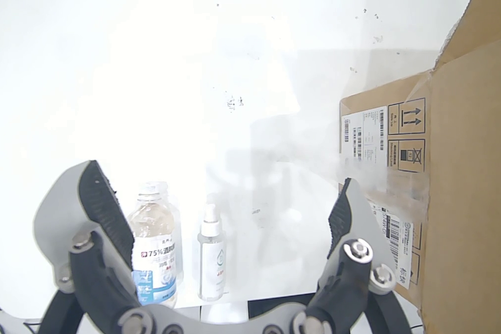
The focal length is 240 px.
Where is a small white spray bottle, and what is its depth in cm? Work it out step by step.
Position in the image: (210, 238)
Edges: (210, 204), (212, 300)
Size in pixels = √((212 − 210)² + (300 − 204)²) = 96 px
Real size ≈ 14.0 cm
Distance = focal length × real size ÷ size in pixels = 240 × 14.0 ÷ 96 = 35.0 cm
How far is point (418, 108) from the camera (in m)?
0.20
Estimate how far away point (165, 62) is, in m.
0.33
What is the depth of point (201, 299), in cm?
37.7
